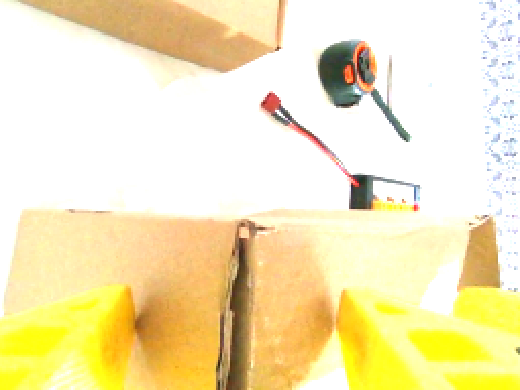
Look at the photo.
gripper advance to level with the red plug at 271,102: 22.1cm
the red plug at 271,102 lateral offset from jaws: right 2.8cm
